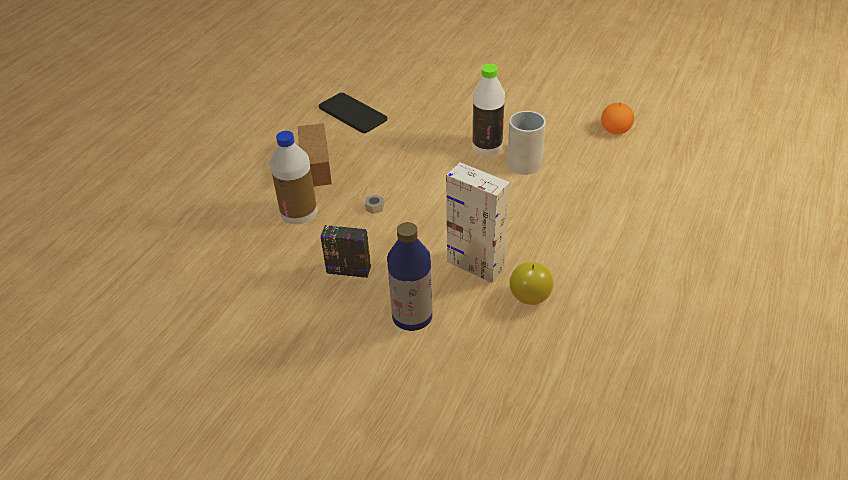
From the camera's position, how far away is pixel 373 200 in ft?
4.74

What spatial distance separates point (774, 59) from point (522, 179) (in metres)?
0.75

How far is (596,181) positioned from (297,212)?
568mm

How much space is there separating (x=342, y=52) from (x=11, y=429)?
1.12 meters

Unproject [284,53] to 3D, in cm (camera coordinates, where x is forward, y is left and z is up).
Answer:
(187.1, 33.7, 45.1)

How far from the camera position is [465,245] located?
127.6 cm

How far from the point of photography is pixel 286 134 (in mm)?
1325

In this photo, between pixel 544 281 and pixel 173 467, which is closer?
pixel 173 467

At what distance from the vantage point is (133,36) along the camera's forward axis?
1956mm

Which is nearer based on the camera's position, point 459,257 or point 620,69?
point 459,257

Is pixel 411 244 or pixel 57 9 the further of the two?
pixel 57 9

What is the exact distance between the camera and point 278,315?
1255 millimetres

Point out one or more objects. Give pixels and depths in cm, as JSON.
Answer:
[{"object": "phone", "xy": [353, 112], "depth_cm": 166.2}]

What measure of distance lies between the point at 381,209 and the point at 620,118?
51.9 cm

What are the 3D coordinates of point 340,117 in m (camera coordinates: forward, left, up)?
(1.650, 0.178, 0.261)

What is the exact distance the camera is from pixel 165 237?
1.40 meters

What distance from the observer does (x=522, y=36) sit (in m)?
1.90

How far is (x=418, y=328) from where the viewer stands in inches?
48.10
